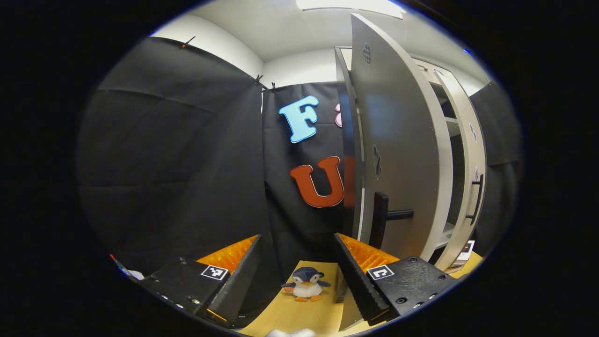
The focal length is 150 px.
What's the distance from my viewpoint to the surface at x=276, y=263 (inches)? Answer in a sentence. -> Along the camera's viewing axis, the surface at x=276, y=263 is 38.6 inches out.
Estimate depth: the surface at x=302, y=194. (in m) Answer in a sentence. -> Looking through the camera, the surface at x=302, y=194 is about 0.977 metres away.
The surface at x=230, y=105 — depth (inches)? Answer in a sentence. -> The camera is separated from the surface at x=230, y=105 by 26.4 inches.
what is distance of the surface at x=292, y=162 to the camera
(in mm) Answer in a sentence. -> The surface at x=292, y=162 lies at roughly 994 millimetres from the camera.
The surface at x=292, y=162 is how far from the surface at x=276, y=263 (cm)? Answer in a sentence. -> Measured point to point, the surface at x=276, y=263 and the surface at x=292, y=162 are 91.0 centimetres apart.
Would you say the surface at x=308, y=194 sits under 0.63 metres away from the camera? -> nope
